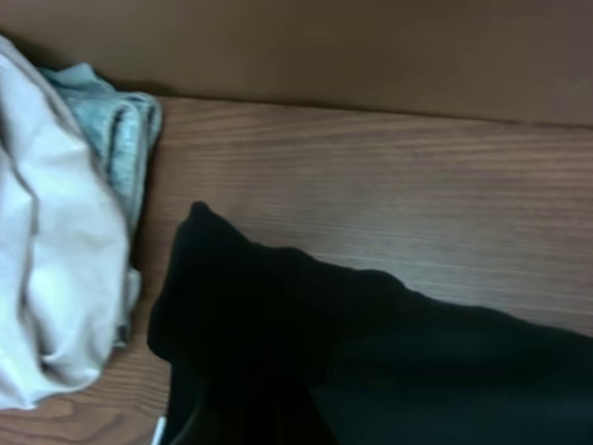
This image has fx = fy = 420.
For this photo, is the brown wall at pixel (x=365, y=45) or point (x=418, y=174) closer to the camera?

The brown wall at pixel (x=365, y=45).

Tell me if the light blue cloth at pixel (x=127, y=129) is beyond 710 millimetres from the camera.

No.

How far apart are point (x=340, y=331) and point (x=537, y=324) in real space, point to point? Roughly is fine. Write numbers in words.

One hundred thirty-six millimetres.

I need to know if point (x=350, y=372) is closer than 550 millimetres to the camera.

Yes.

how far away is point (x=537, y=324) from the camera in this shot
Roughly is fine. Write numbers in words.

Three hundred one millimetres.

